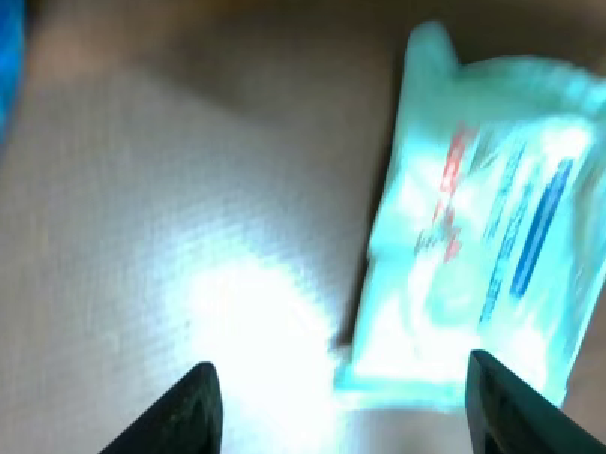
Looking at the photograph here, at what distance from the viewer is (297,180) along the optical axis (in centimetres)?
16.0

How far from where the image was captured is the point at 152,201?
0.518 ft

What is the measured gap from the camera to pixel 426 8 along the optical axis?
0.143m

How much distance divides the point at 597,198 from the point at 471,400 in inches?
4.00

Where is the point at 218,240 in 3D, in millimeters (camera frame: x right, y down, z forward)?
(-28, 4, 165)

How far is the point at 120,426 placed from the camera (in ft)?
0.618

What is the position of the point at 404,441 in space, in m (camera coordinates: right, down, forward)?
(0.044, 0.092, 0.207)

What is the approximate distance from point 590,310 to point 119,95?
0.183 metres

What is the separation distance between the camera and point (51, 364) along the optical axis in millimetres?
176

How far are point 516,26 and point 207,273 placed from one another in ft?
0.422

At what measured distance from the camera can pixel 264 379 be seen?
7.39 inches

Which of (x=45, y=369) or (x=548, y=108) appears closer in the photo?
(x=548, y=108)

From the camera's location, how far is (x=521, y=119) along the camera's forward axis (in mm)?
141

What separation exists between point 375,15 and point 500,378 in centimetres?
11.0

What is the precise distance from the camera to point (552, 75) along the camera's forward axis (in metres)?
0.148

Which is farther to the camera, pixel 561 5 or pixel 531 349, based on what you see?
pixel 531 349

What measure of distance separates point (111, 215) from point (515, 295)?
5.48 inches

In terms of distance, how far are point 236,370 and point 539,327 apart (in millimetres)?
114

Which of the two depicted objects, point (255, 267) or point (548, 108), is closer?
point (548, 108)

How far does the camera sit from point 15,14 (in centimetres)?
12.4

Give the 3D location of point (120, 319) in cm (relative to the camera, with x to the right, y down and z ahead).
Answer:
(-6.2, 3.2, 17.2)
